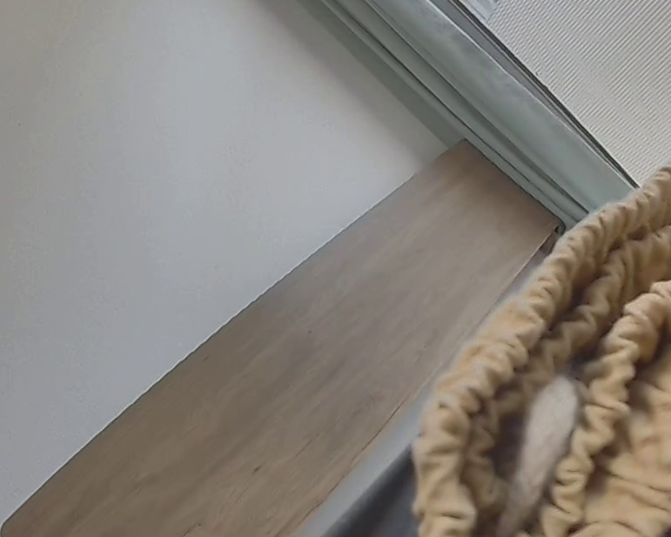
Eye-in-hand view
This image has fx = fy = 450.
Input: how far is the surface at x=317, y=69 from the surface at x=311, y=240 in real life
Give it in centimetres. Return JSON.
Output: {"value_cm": 57.5}
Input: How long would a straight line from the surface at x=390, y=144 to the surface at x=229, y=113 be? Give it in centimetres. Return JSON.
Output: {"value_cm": 46.6}
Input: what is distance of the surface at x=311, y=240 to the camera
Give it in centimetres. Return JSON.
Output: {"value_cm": 116.1}
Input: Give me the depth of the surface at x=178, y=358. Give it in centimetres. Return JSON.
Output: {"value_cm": 101.2}
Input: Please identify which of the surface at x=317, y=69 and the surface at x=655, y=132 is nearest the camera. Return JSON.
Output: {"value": "surface at x=655, y=132"}
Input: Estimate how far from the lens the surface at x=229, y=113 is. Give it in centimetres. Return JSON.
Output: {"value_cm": 125.3}
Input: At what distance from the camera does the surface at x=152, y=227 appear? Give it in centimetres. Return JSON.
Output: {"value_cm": 110.8}
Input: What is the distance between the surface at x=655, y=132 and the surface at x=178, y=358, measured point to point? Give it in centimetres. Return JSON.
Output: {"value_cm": 125.7}
